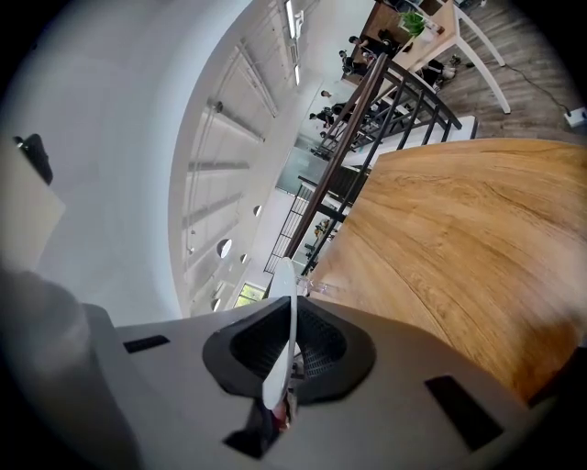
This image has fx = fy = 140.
**Who's closer to the camera, point column 349, row 139 or point column 253, row 171?**
Point column 349, row 139.

**dist point column 283, row 131 to point column 398, row 304?**
5.83 m.

**Out of point column 398, row 304 and point column 283, row 131, which one is the farther away?**
Point column 283, row 131.

**What depth does the camera see point column 309, row 101 at?**
4.00 m.

**So how far away from us is point column 294, row 152 in this picture?**
5.15 m.

**What's the camera's distance to point column 225, row 167?**
3.69 m.

**What is the direct line distance between point column 349, row 139 and point column 253, row 171?**
5.13 m.

